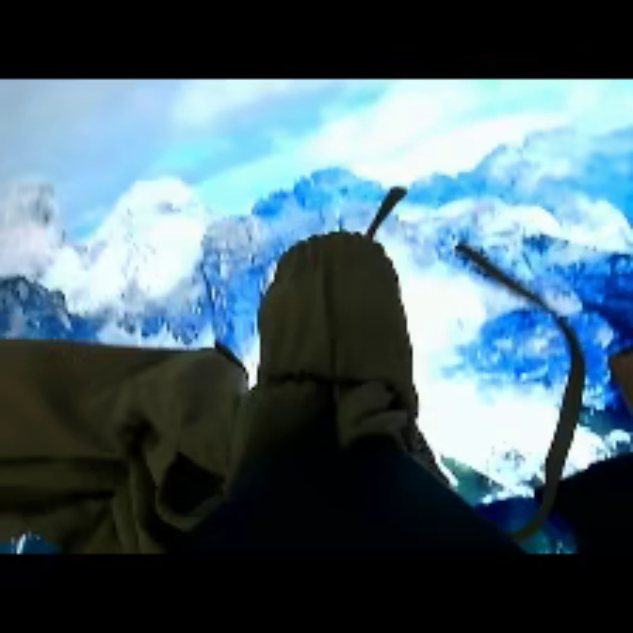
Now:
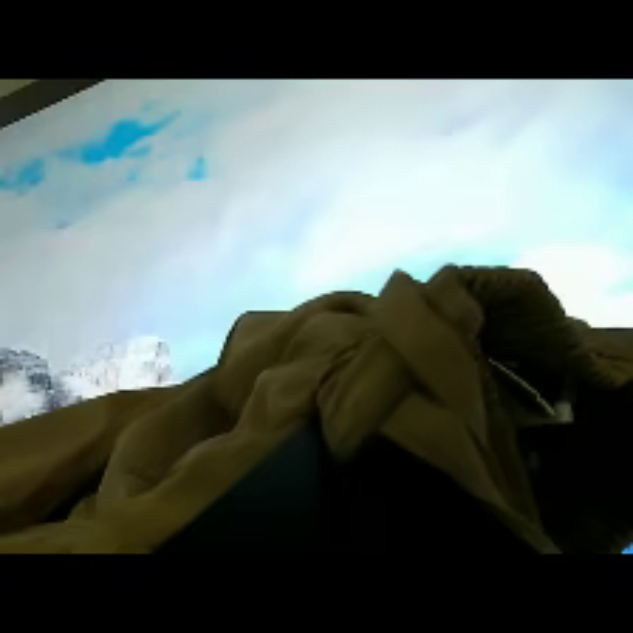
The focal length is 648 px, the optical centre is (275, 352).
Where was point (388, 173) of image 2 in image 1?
out of view
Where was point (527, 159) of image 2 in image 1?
out of view
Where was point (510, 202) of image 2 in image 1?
out of view
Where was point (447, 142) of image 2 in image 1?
out of view
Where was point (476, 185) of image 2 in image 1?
out of view
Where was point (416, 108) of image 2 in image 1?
out of view
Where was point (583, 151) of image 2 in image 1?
out of view
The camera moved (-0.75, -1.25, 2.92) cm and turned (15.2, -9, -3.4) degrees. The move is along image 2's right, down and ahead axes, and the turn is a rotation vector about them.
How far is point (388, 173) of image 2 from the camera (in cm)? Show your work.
Match in image 1: out of view, so can't triangulate
Depth ≈ 54.1 cm
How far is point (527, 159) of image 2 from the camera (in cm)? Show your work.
Match in image 1: out of view, so can't triangulate
Depth ≈ 51.5 cm
